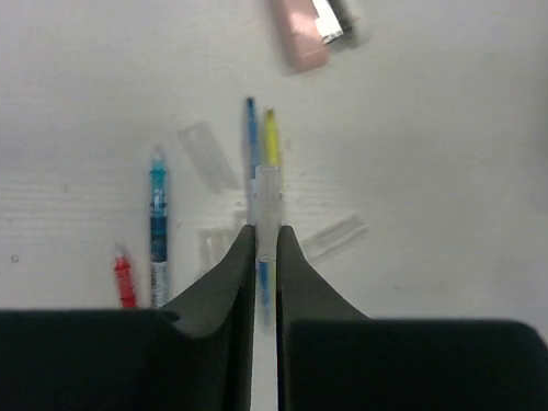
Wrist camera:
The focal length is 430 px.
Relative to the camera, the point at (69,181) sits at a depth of 0.226 meters.
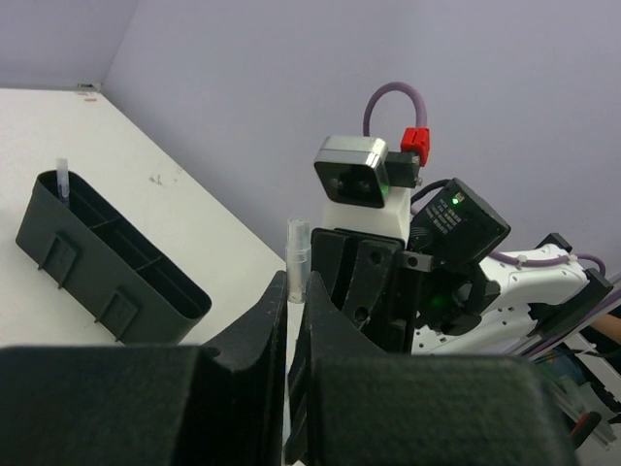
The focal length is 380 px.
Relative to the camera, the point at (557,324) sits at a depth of 0.483 meters.
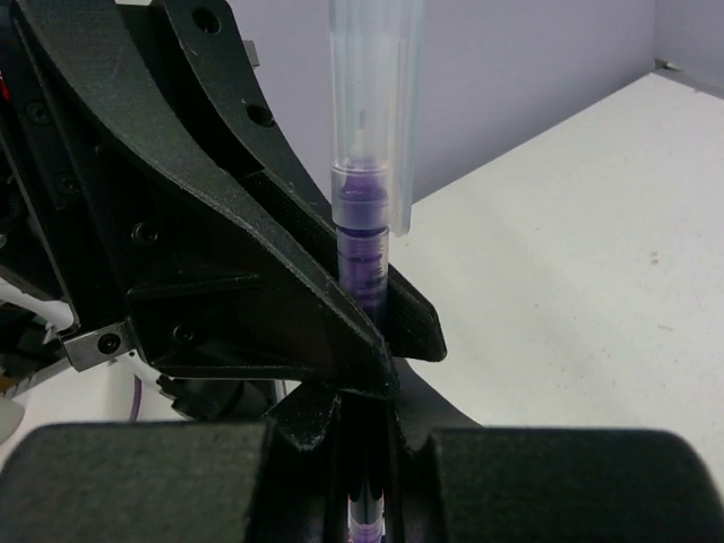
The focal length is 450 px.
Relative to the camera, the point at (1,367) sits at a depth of 1.603 meters.
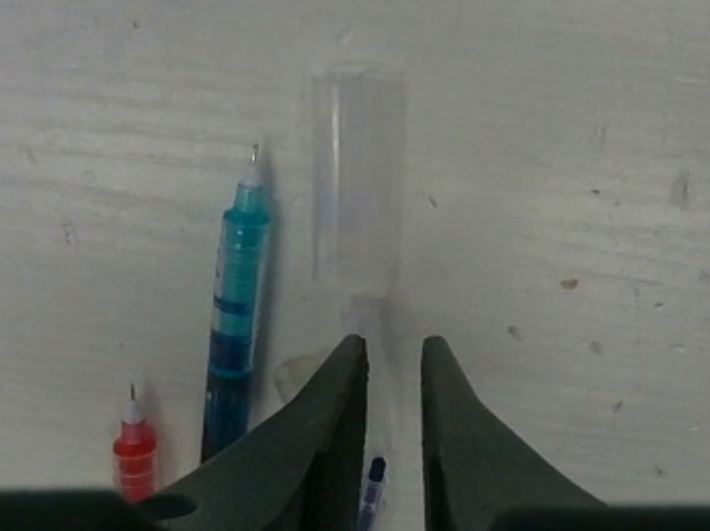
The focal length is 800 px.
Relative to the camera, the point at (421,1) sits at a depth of 0.145 meters.
